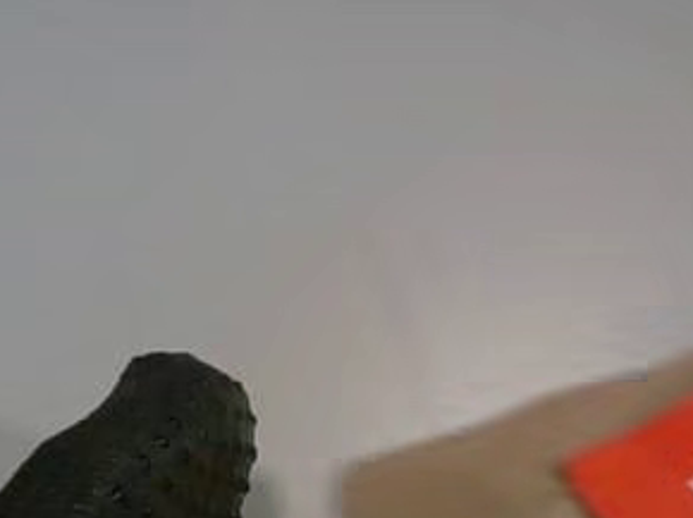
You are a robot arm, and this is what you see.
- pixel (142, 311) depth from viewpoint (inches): 5.5
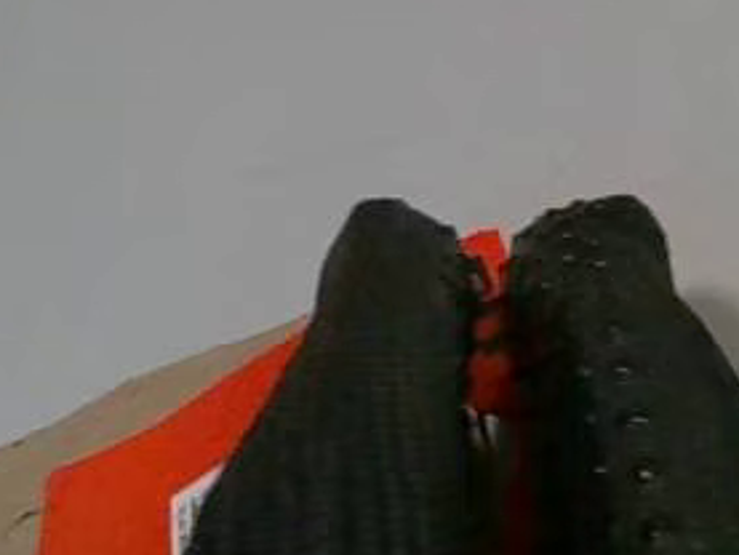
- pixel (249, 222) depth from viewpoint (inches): 5.9
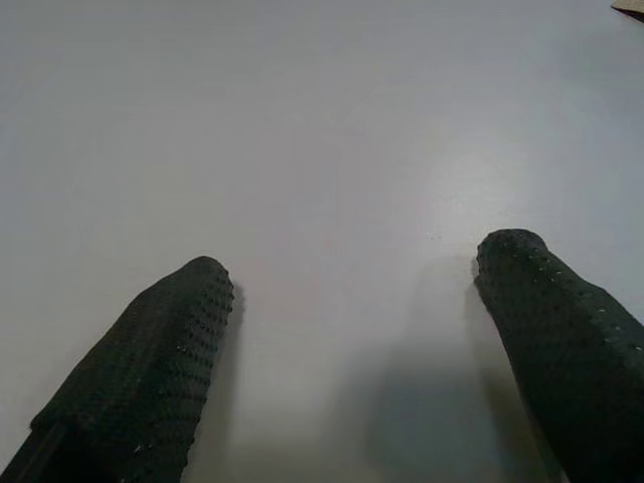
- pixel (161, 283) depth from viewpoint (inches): 3.2
